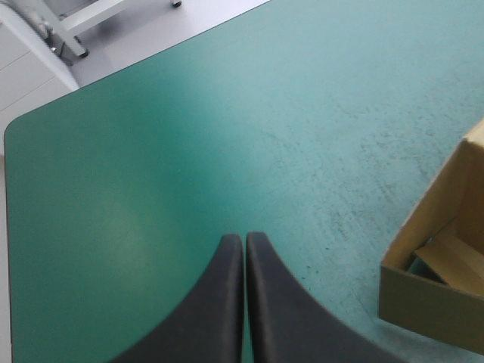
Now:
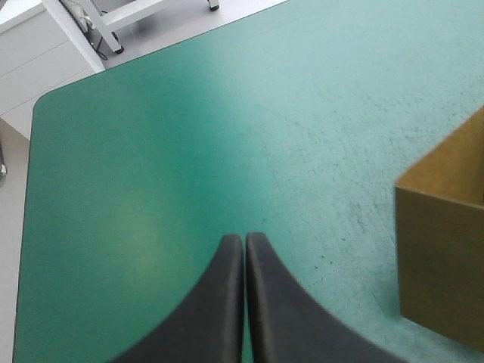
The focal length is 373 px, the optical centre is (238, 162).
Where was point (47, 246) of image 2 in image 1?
[34, 280]
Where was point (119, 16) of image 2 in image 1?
[80, 19]
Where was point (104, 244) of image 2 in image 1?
[93, 273]
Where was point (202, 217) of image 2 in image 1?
[188, 237]
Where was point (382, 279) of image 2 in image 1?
[365, 284]
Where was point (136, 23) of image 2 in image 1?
[98, 24]
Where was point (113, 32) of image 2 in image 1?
[75, 37]
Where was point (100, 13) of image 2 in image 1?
[59, 17]
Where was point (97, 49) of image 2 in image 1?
[61, 54]
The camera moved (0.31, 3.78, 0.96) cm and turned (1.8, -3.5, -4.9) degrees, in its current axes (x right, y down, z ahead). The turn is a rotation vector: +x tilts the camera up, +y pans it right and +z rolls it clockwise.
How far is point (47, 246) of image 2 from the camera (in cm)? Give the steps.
Match in image 1: (34, 280)
Lens distortion: small
Corrected for the turn = (34, 280) rotated by (-1.8, 3.5, 4.9) degrees = (51, 272)
Parallax in y = 272 − 246 = 26 px
Pixels from centre = 272 − 162 = 110 px
Depth = (focal length × move down − pixels from centre × move ahead) ÷ parallax = (373 × 3.78 − 110 × 0.96) ÷ 26 = (1409.94 − 105.6) ÷ 26 = 1304.34 ÷ 26 = 50.2 cm
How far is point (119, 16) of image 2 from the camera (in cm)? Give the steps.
Match in image 1: (80, 19)
Lens distortion: small
Corrected for the turn = (80, 19) rotated by (-1.8, 3.5, 4.9) degrees = (120, 24)
Parallax in y = 24 − 16 = 8 px, too small to triangulate
Estimated depth ≈ 183.1 cm
